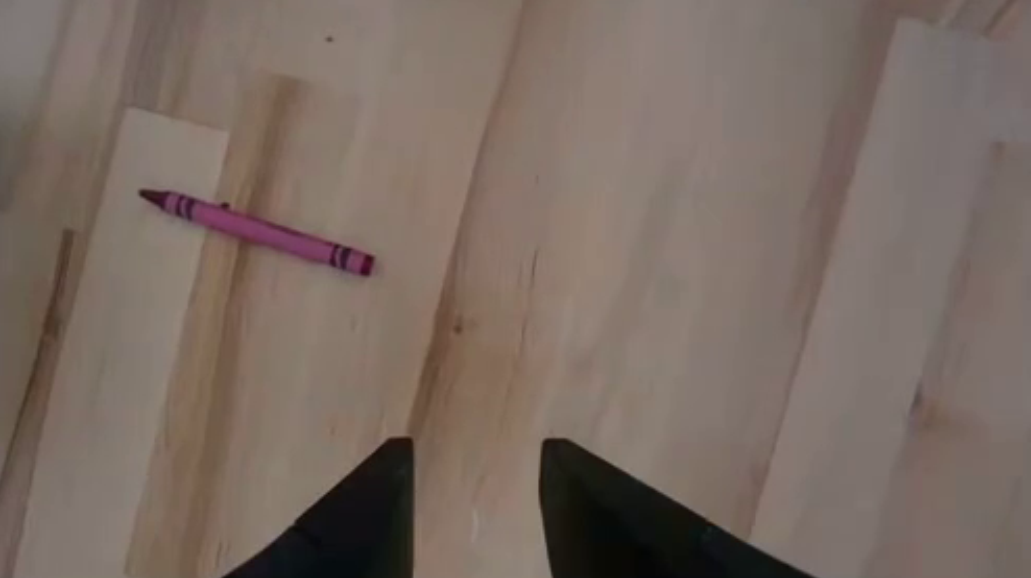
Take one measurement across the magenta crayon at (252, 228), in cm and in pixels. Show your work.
Actual size ~ 9.1 cm
Edges: (141, 191), (372, 269)
Apparent size = sqrt((372 - 141)**2 + (269 - 191)**2) = 244 px
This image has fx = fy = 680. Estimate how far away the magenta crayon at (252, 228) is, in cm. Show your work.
Distance = focal length * actual size / apparent size = 680 * 9.1 / 244 = 25.4 cm
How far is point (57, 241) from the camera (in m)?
0.258
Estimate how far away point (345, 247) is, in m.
0.253
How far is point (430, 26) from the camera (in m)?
0.253
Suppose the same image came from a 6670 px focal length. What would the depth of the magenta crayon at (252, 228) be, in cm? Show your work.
Distance = focal length * actual size / apparent size = 6670 * 9.1 / 244 = 248.8 cm
